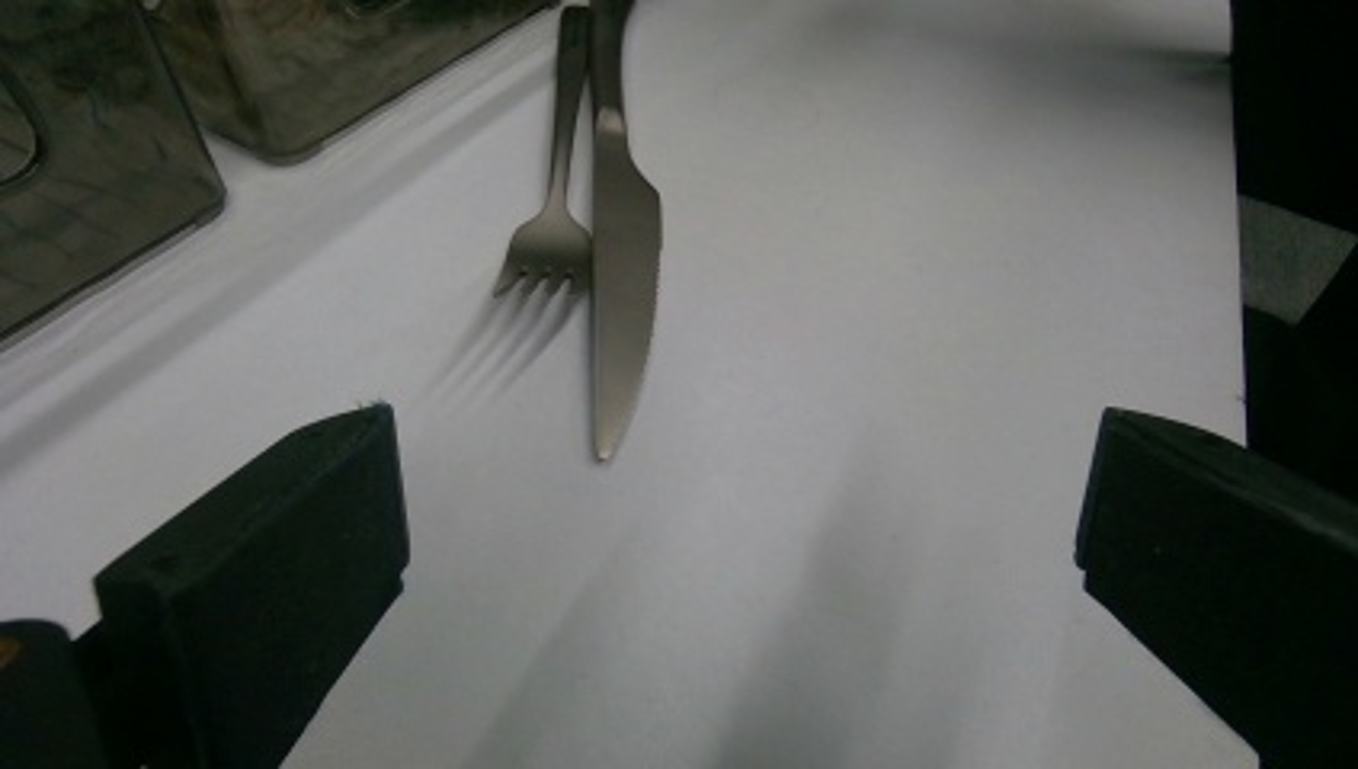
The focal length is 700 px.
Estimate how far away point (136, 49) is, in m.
0.151
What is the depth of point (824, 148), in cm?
24.0
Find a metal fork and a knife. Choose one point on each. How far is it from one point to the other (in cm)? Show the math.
Metal fork: pixel (552, 206), depth ≈ 20.2 cm
Knife: pixel (622, 241), depth ≈ 19.4 cm
Difference in the image plane ≈ 2.4 cm
Depth difference = 20.2 - 19.4 = 0.8 cm
Straight-line distance = √(difference in the image plane² + depth difference²) = √(2.4² + 0.8²) = 2.5 cm
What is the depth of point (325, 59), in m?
0.195
